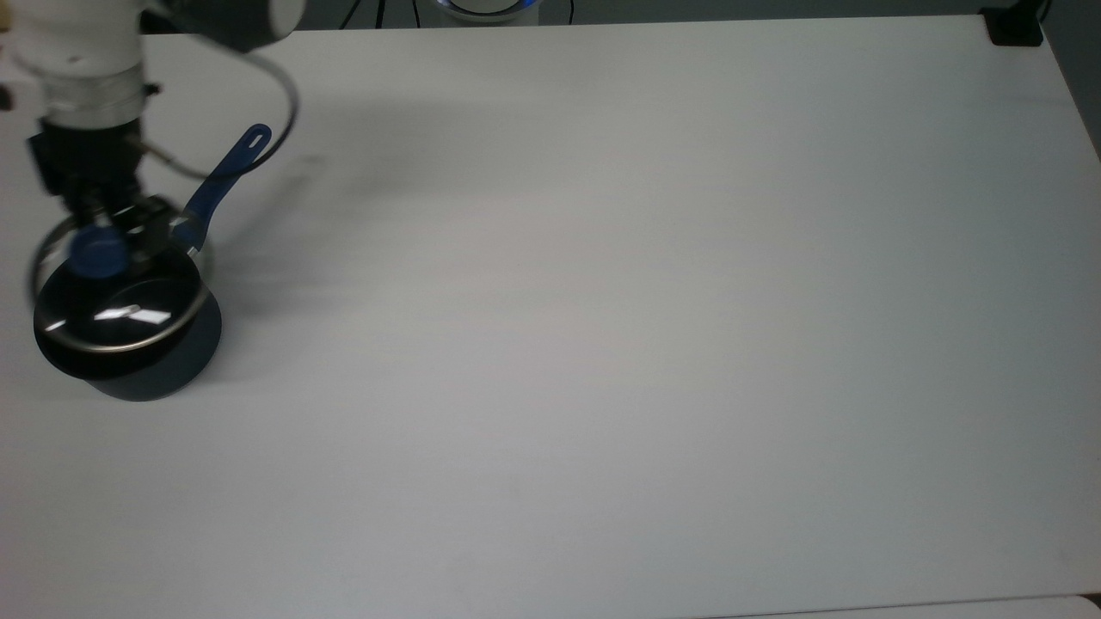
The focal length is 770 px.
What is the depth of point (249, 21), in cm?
57.9
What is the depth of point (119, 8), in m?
0.53
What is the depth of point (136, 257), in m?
0.70
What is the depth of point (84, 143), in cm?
59.5
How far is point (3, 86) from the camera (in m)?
0.55
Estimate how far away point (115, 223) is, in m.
0.67
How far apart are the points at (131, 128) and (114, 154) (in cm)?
2.4
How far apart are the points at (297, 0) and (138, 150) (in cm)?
18.5
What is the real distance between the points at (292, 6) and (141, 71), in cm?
12.5
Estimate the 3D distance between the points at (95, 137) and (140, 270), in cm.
15.4
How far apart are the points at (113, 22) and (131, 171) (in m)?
0.14
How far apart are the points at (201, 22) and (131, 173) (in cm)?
14.3
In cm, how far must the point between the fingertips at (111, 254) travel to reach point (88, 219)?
3.8
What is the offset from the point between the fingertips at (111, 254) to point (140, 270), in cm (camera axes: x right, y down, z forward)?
3.8, 1.6, -1.9
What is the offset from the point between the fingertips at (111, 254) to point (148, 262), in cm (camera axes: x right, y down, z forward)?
4.3, 0.8, -1.6
